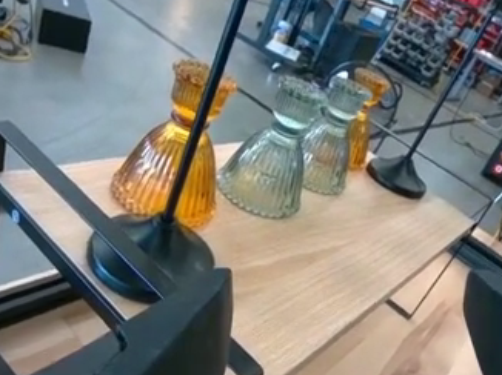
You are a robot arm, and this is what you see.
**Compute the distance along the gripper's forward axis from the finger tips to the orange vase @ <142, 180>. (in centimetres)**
22 centimetres

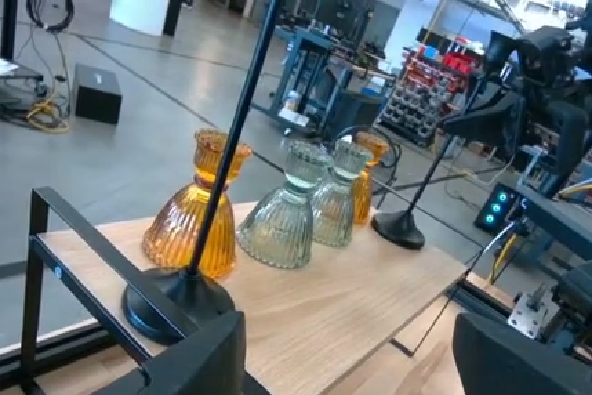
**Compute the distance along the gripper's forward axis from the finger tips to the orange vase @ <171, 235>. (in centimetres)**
22 centimetres

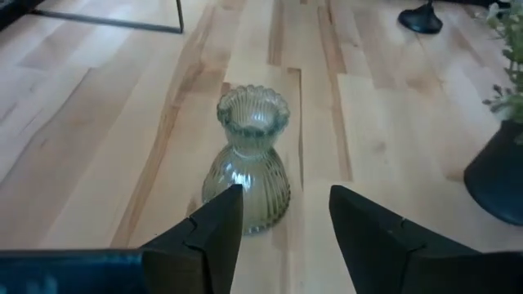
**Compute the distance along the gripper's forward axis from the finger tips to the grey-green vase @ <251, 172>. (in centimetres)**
6 centimetres

